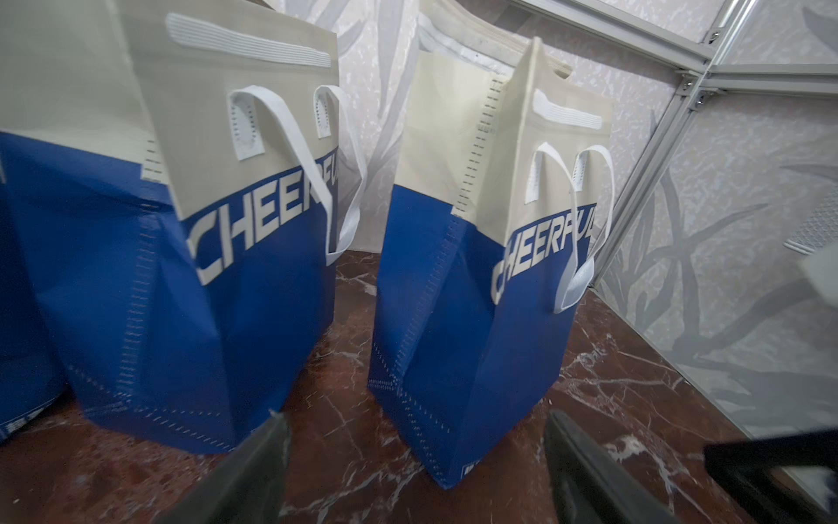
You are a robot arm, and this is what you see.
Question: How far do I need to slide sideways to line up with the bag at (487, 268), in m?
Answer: right by 0.038 m

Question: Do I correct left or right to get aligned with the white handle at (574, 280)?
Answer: right

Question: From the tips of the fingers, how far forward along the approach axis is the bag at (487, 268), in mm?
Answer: 77 mm

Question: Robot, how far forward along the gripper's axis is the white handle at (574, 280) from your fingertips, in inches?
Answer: 4.7 in

